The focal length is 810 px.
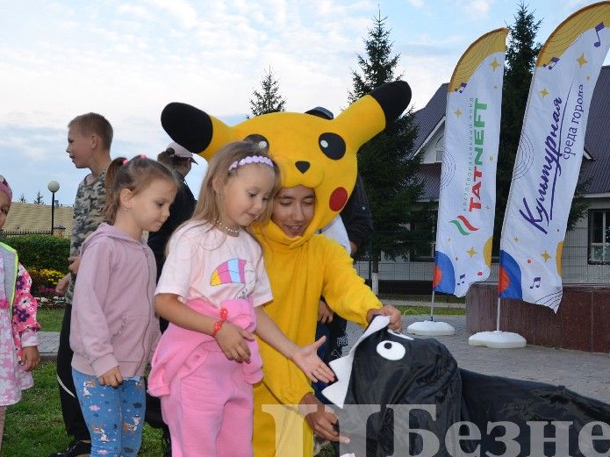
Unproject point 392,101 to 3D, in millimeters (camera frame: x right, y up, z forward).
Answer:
(467, 679, 4339)

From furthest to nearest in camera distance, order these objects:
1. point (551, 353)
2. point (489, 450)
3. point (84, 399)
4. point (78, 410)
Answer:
point (551, 353) > point (78, 410) > point (84, 399) > point (489, 450)

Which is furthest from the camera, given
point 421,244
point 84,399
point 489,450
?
point 421,244

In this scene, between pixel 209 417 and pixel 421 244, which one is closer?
pixel 209 417

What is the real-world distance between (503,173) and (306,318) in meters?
24.5

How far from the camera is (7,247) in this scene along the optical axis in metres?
4.07

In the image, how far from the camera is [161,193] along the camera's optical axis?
3.39 m

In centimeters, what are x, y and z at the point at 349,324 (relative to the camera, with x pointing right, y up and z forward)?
(77, -165, 1395)

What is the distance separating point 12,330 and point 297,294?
1480 millimetres

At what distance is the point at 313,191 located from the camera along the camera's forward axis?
375 centimetres

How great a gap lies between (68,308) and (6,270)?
0.60 metres

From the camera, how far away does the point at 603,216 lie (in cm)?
2762

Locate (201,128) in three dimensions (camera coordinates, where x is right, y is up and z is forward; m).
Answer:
(-0.50, 0.48, 3.89)

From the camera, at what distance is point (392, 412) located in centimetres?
274

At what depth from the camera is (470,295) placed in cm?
1378

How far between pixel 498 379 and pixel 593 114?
29222 millimetres

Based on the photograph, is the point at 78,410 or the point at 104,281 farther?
the point at 78,410

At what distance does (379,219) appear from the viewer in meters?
27.4

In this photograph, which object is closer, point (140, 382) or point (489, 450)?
point (489, 450)

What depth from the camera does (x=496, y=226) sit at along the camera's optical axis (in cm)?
2729

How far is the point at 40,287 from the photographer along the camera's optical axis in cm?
1880

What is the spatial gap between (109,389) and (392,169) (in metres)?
25.6

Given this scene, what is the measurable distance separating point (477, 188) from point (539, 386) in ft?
33.4
